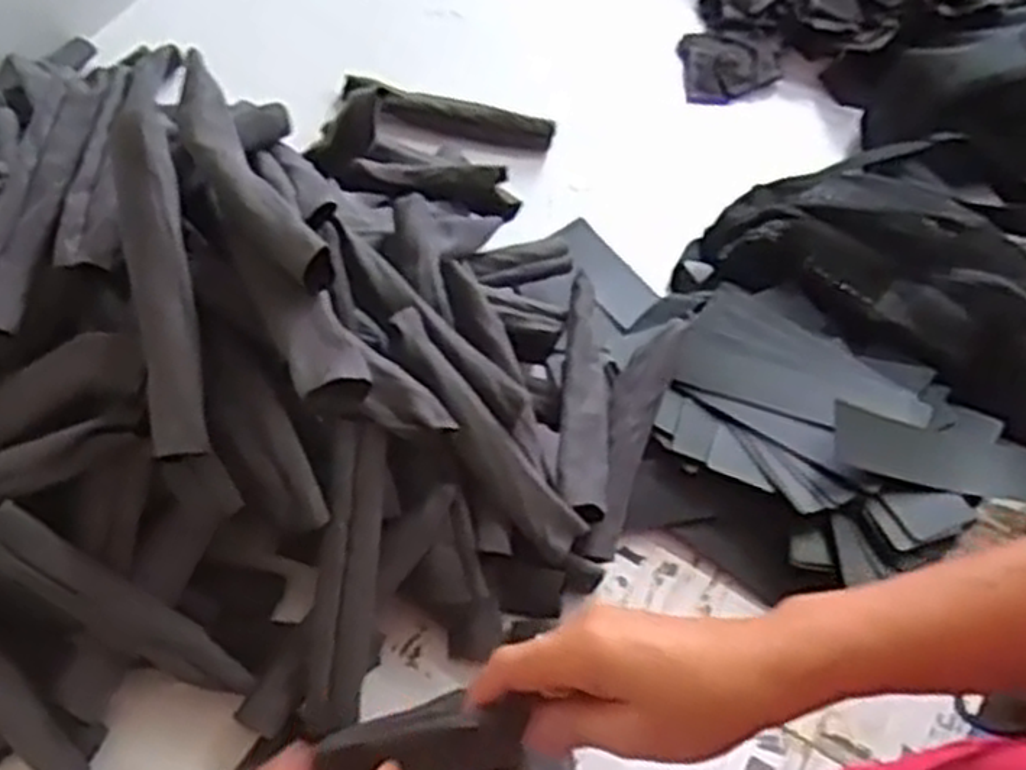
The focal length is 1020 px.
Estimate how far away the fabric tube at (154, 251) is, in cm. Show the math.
Endpoints: (141, 60), (175, 458)
Actual span ≈ 21.8 cm
Span in pixels = sqrt((175 - 141)^2 + (458 - 60)^2) = 399 px
Distance = focal length * actual span / span in pixels = 1020 * 21.8 / 399 = 55.7 cm
